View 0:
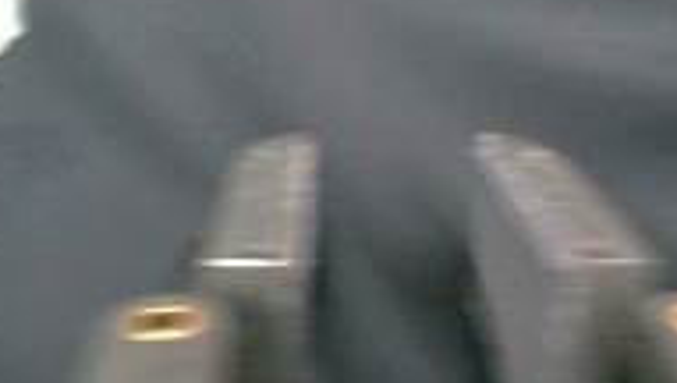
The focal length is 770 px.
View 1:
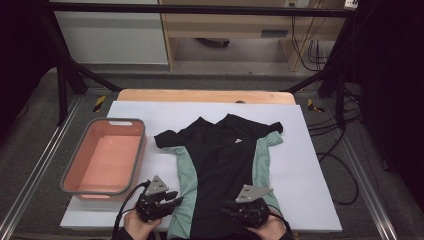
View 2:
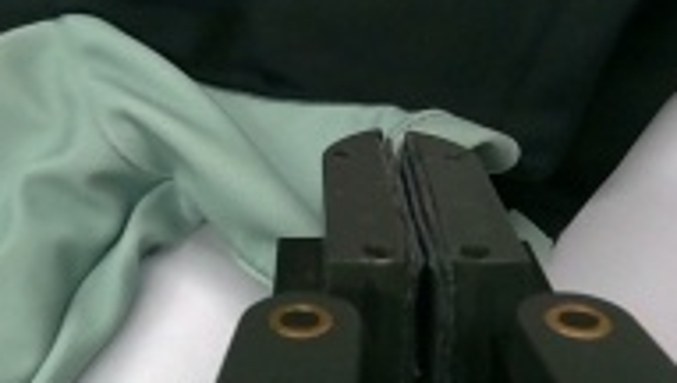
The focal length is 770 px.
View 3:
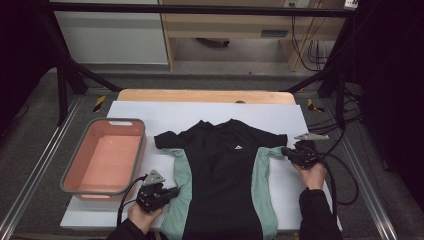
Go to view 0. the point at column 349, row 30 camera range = 15.3 centimeters
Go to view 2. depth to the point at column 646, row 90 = 13.6 centimeters
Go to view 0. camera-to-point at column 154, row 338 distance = 6.7 centimeters
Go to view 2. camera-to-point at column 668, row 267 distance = 13.4 centimeters
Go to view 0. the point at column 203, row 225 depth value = 13.5 centimeters
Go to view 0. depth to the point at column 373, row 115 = 13.6 centimeters
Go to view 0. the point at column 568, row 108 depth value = 12.9 centimeters
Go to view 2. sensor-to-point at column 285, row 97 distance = 15.1 centimeters
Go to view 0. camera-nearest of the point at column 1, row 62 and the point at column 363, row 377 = The point at column 363, row 377
